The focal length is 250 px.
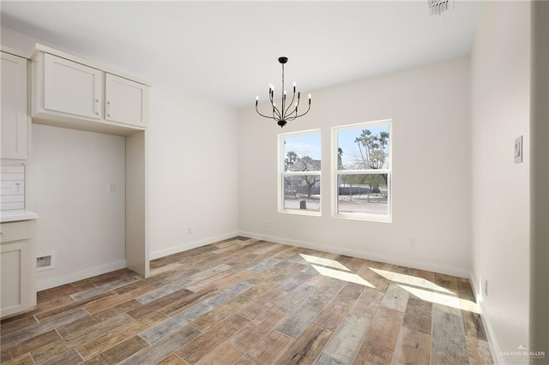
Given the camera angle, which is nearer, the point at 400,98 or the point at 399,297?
the point at 399,297

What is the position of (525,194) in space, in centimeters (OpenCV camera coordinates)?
(115, 5, 115)

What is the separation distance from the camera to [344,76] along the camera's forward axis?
377 centimetres

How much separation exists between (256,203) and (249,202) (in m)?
0.19

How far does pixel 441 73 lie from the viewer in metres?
3.29

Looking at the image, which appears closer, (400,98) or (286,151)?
(400,98)

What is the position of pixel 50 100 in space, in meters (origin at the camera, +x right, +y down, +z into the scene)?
(-2.17, -0.79, 2.44)

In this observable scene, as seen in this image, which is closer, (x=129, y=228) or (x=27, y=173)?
(x=27, y=173)

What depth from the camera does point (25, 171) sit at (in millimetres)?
2670

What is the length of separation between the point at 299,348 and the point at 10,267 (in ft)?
8.29

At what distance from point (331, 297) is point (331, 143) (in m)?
2.50

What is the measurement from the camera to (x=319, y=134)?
450 cm

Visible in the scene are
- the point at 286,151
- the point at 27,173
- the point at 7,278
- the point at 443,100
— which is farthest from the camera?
the point at 286,151

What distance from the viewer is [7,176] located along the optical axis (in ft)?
8.33

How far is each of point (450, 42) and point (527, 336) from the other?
2.98m

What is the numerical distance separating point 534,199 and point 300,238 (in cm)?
374

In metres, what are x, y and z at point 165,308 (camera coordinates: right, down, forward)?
(-1.06, 1.22, 2.43)

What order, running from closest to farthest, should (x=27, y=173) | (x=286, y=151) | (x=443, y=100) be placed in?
1. (x=27, y=173)
2. (x=443, y=100)
3. (x=286, y=151)

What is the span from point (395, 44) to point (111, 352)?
3968 mm

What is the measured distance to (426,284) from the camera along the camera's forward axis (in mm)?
2959

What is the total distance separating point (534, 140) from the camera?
1065 mm

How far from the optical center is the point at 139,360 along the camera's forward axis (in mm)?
1730

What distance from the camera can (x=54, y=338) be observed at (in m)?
1.97
